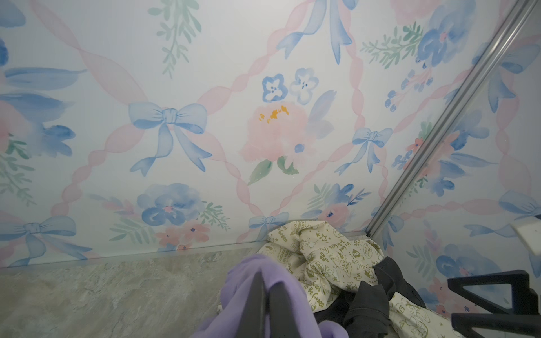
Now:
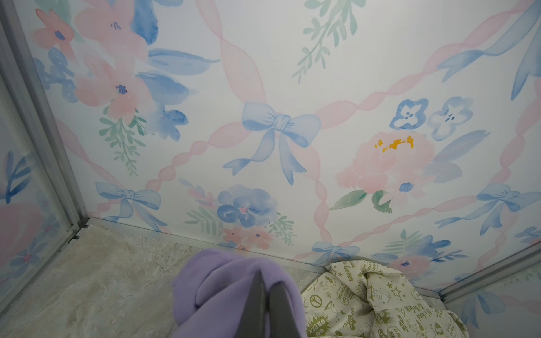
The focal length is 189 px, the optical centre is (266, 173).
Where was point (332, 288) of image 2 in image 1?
[273, 253]
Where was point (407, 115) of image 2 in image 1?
[272, 89]
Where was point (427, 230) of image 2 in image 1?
[331, 180]
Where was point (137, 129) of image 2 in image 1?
[18, 153]
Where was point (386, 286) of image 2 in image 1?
[315, 236]
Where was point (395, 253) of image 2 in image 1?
[318, 208]
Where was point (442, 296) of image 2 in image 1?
[368, 232]
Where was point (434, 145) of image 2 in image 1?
[303, 109]
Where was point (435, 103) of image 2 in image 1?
[288, 76]
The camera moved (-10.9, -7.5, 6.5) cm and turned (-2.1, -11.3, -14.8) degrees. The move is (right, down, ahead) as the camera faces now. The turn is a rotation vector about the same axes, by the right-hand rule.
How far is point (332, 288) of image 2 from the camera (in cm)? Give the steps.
In image 1: (273, 253)
Lens distortion: small, but non-square pixels can throw off triangulation
Depth by eye ≈ 53.8 cm
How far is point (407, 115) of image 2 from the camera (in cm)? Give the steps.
In image 1: (272, 89)
Lens distortion: small
Without the rotation = (272, 89) rotated by (2.1, 11.3, 14.8) degrees = (334, 87)
Shift in x = 334 − 407 = -73 px
Pixels from centre = 334 − 266 = 68 px
Depth = (focal length × move right − pixels from centre × move ahead) ÷ shift = (189 × (-10.9) − 68 × 6.5) ÷ (-73) = (-2060.1 − 442) ÷ (-73) = -2502.1 ÷ (-73) = 34.3 cm
